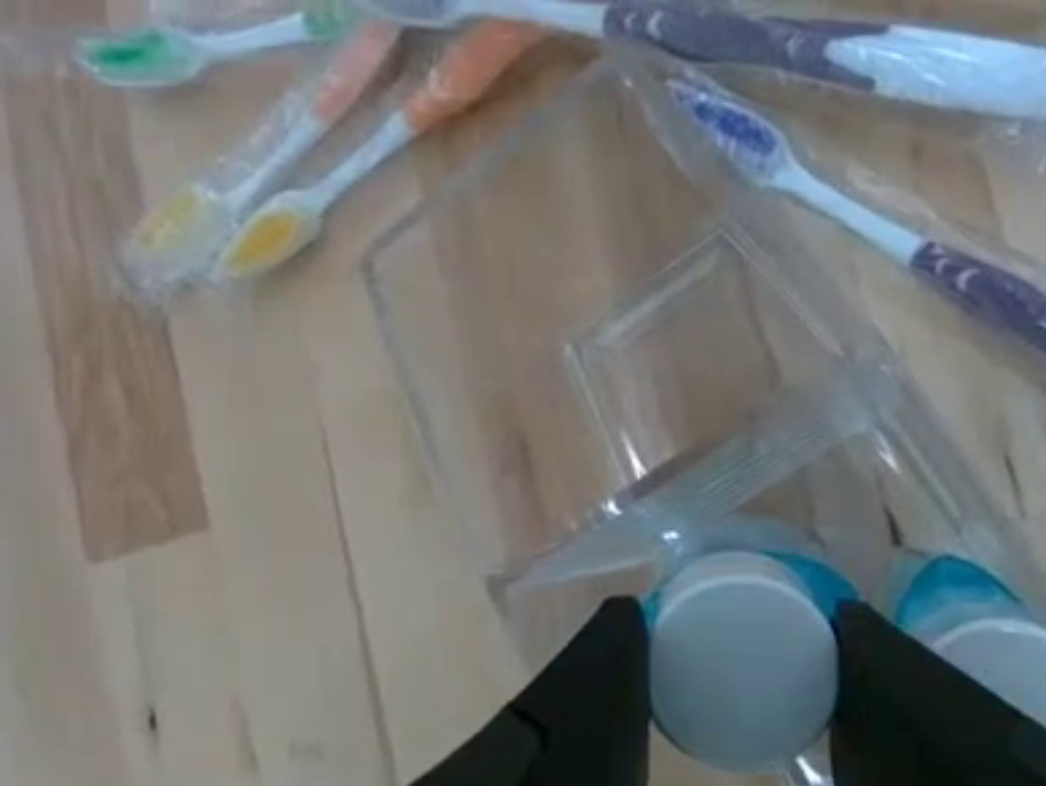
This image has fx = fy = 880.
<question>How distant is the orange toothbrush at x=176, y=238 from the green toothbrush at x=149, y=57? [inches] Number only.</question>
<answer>1.9</answer>
